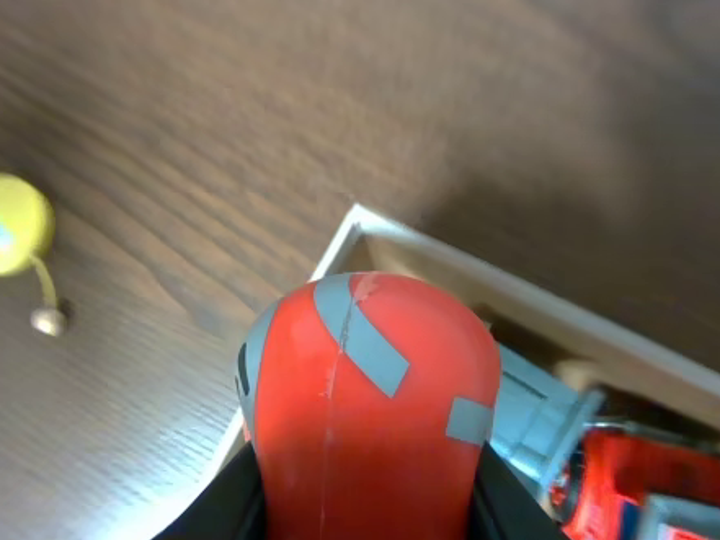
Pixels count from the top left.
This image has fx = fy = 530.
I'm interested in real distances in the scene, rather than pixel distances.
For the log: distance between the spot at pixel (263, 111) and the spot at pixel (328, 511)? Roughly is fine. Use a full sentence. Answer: The segment joining the spot at pixel (263, 111) and the spot at pixel (328, 511) has a length of 23 cm.
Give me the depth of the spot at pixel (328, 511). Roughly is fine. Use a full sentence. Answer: The z-distance from the camera to the spot at pixel (328, 511) is 7 cm.
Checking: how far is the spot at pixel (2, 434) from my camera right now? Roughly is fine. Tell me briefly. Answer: The spot at pixel (2, 434) sits 25 cm from the camera.
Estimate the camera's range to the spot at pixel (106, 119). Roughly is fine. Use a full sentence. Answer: Relative to the camera, the spot at pixel (106, 119) sits at a depth of 28 cm.
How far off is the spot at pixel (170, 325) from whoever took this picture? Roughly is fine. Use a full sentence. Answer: Looking through the camera, the spot at pixel (170, 325) is about 25 cm away.
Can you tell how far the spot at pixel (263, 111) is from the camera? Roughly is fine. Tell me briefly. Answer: The spot at pixel (263, 111) sits 27 cm from the camera.
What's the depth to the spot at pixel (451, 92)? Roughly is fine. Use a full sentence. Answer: The spot at pixel (451, 92) is at a depth of 26 cm.
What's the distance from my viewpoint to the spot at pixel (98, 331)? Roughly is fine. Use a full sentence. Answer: Measured from the camera, the spot at pixel (98, 331) is 26 cm away.
